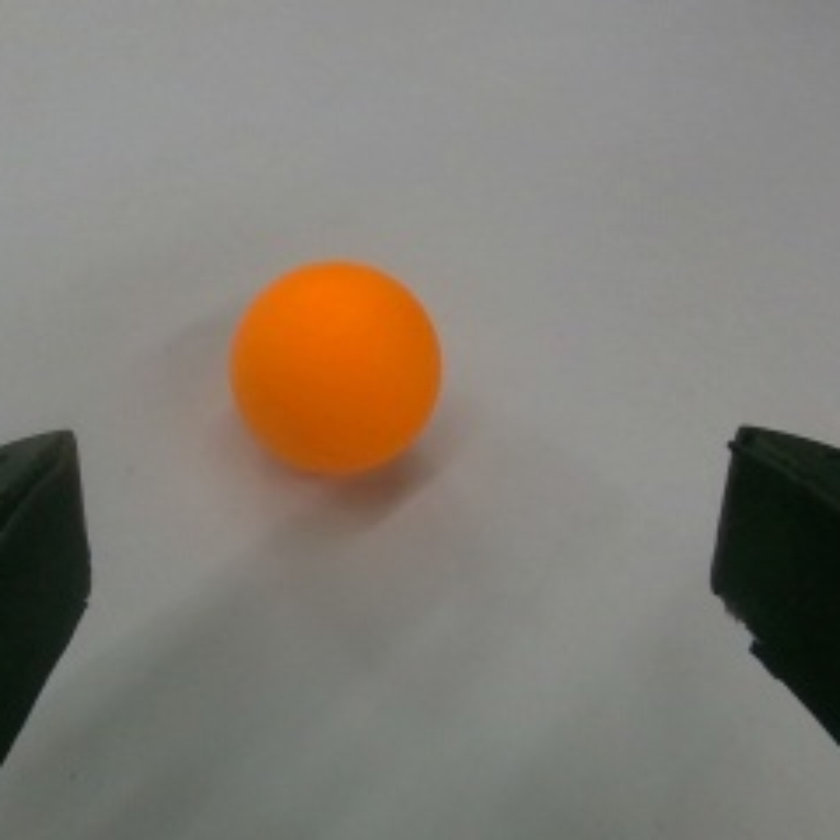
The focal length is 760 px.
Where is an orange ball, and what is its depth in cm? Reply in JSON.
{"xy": [334, 341], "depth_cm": 12.9}
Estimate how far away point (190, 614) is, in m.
0.135
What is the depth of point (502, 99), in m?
0.246
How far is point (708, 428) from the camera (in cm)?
18.0
